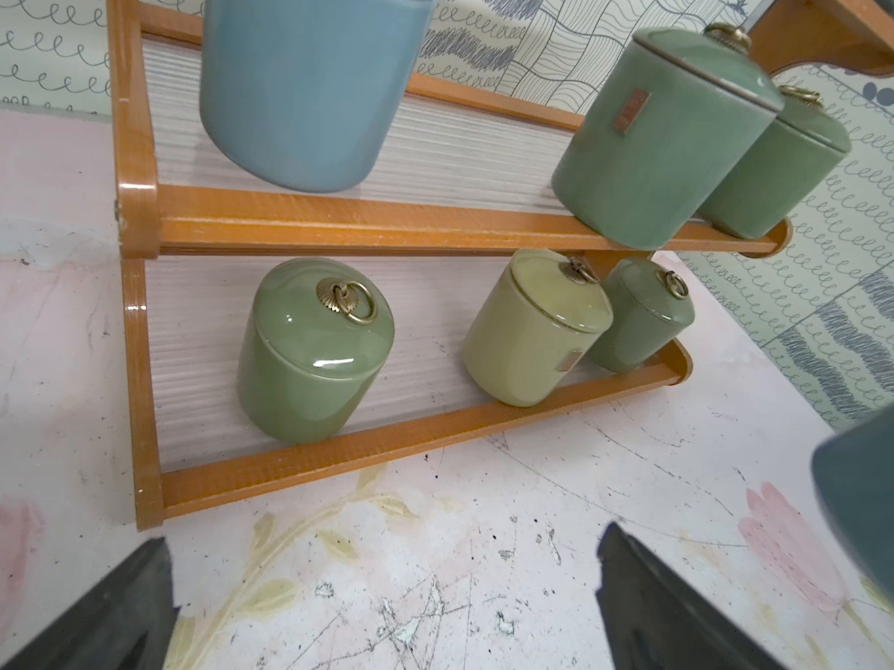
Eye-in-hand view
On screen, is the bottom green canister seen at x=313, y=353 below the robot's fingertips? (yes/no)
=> no
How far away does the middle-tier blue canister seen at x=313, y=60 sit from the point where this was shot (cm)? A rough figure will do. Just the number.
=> 14
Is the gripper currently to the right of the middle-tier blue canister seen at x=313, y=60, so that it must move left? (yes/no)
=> yes
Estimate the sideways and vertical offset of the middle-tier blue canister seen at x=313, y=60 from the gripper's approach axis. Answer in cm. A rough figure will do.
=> left: 2, up: 9
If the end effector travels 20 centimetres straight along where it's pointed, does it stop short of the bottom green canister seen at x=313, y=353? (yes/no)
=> no
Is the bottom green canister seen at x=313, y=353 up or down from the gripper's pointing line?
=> down
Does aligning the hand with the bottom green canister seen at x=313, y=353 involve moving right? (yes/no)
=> no
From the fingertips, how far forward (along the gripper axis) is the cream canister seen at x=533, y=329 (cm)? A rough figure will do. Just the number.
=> 19
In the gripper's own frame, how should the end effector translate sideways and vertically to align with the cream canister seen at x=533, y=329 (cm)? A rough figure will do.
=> right: 10, down: 5
